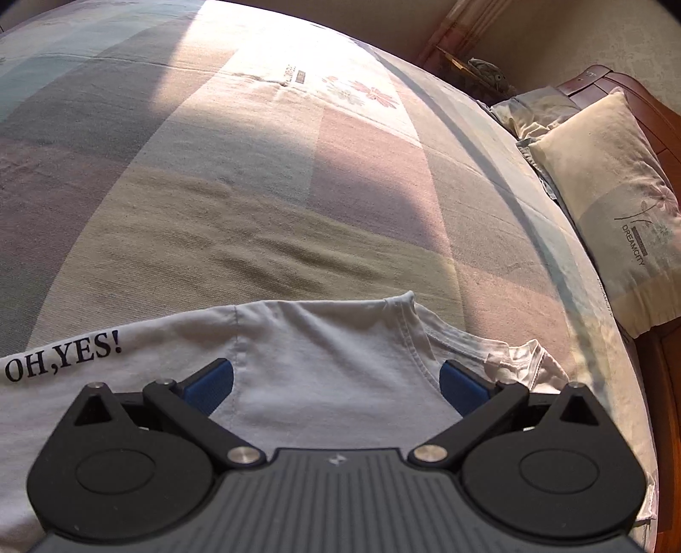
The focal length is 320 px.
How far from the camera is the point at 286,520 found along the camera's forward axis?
40 mm

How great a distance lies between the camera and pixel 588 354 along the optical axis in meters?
0.35

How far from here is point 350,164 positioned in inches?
11.14

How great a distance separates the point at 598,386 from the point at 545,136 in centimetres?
93.7

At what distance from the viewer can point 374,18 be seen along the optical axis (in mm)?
1402

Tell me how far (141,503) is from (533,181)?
0.85 meters

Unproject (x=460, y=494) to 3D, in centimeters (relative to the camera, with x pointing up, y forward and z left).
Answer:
(-3.7, 4.4, -2.2)

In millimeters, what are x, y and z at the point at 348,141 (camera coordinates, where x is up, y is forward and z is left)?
(152, 305, -12)

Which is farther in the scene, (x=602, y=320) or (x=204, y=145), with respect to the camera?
(x=602, y=320)

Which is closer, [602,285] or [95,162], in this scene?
[95,162]

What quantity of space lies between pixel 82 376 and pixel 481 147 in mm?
670

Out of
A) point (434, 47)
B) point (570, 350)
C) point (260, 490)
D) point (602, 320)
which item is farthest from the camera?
point (434, 47)

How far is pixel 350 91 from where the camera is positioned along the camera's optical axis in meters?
0.38

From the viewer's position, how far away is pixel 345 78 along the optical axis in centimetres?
40.9

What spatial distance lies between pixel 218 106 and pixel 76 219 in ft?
0.56

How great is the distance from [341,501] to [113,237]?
179 millimetres

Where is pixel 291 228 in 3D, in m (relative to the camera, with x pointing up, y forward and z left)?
(0.040, 0.212, 0.031)

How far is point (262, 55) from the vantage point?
343 millimetres

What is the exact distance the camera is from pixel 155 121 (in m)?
0.20

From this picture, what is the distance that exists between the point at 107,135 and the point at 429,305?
0.938 feet

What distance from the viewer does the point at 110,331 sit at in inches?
4.93

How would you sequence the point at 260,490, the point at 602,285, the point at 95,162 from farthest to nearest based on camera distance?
the point at 602,285 > the point at 95,162 > the point at 260,490

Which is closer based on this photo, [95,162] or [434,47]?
[95,162]
